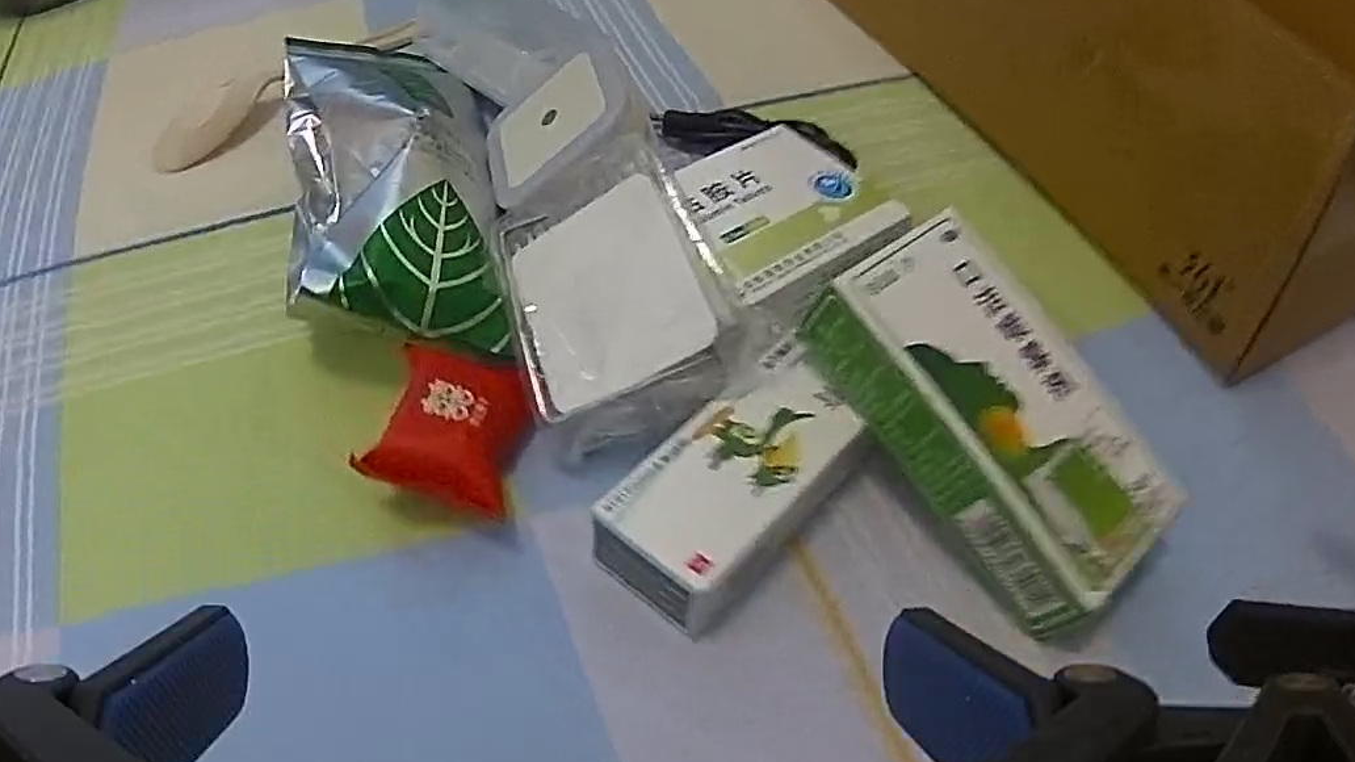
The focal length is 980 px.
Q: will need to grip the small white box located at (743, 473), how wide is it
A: Just about 41 mm.
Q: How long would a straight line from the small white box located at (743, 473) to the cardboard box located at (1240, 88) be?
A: It comes to 208 mm.
